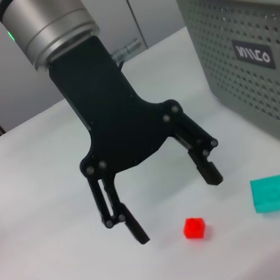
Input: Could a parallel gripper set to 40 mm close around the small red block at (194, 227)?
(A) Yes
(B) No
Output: (A) Yes
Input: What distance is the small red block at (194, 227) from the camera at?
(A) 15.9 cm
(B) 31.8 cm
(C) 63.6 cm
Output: (B) 31.8 cm
